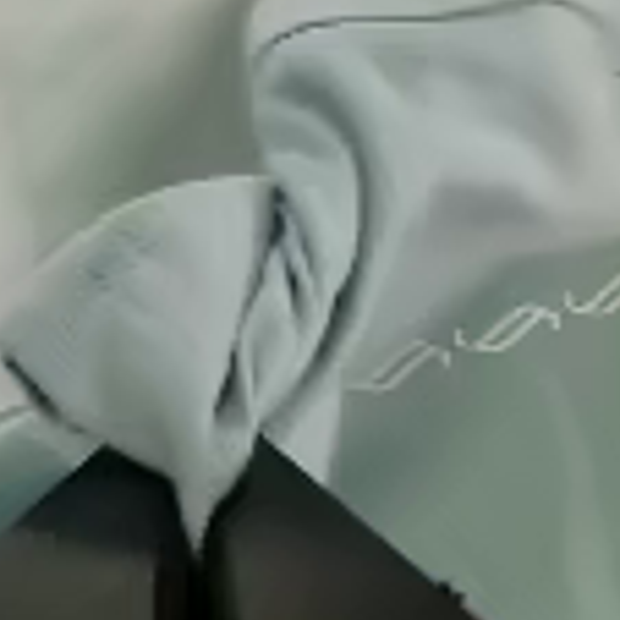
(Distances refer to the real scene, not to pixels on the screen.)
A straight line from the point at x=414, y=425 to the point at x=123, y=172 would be 96mm long.
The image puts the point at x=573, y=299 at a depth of 354mm.
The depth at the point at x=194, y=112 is 307mm.
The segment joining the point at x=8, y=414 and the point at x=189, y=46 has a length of 95mm.
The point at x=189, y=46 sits 307mm from the camera.
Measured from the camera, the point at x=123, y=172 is 298mm away.
